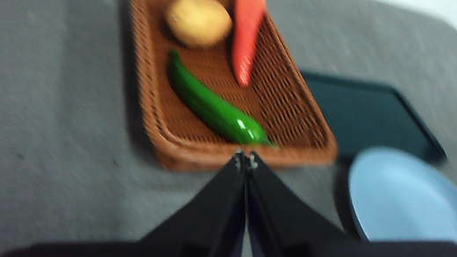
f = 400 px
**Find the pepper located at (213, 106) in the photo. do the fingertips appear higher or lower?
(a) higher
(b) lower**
b

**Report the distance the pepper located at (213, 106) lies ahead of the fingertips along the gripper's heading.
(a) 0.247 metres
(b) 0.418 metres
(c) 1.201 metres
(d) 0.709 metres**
a

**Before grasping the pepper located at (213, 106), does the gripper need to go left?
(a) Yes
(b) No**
a

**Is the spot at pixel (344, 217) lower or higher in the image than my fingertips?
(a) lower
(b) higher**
a

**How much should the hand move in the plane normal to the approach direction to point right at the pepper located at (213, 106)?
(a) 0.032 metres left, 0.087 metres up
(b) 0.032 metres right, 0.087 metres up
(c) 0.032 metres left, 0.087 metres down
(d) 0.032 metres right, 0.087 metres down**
c

